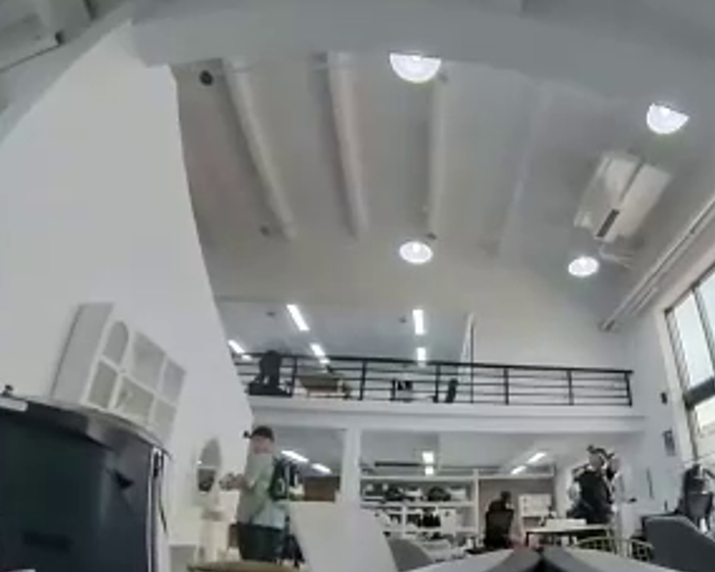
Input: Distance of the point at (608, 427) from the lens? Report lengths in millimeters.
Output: It's 4576 mm away.
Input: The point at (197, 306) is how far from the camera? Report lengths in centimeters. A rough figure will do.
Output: 341 cm, roughly.
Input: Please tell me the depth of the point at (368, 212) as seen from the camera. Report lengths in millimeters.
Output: About 5896 mm.
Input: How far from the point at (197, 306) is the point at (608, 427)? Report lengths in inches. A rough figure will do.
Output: Straight line: 216 in.
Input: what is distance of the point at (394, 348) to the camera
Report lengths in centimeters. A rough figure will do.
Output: Looks like 596 cm.
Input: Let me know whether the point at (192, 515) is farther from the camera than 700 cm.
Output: No.
